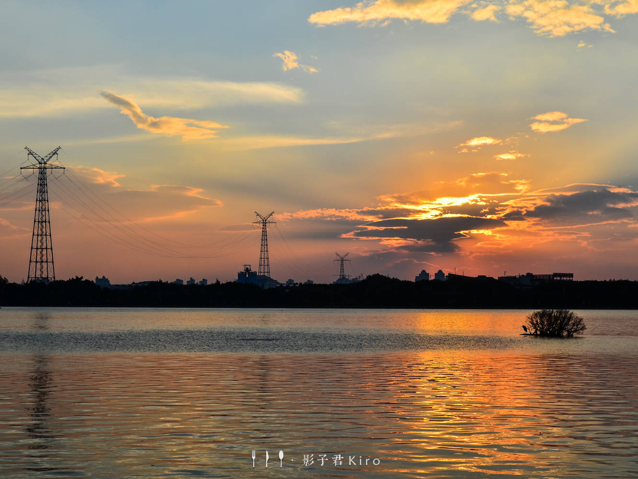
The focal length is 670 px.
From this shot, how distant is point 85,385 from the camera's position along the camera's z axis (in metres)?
35.1

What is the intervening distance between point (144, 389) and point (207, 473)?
18.2m

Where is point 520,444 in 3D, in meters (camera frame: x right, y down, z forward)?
(6.09, 6.21, 20.25)

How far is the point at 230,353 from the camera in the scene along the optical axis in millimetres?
60117

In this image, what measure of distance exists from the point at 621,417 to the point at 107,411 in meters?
19.6

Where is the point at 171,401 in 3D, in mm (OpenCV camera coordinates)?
(-6435, 7078, 29140)

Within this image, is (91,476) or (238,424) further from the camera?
(238,424)

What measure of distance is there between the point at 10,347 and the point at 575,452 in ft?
199

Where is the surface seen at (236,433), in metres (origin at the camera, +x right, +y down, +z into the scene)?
(-2.69, 6.32, 21.72)

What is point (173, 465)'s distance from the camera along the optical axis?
56.5ft

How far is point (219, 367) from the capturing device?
46247 millimetres

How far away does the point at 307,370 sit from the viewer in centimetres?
4396

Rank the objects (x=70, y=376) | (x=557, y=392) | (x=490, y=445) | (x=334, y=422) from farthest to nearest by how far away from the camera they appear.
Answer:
(x=70, y=376), (x=557, y=392), (x=334, y=422), (x=490, y=445)

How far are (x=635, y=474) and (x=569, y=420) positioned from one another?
8.41 m

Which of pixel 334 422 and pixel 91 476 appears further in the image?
pixel 334 422

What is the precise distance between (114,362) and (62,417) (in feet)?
86.2

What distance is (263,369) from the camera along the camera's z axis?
4507 cm

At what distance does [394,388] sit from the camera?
3449 cm

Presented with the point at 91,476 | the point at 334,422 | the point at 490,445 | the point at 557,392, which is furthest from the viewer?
the point at 557,392

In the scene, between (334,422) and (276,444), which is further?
(334,422)

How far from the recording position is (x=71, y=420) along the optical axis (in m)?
24.1

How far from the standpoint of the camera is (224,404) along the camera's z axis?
1124 inches

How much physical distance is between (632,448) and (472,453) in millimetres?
4799
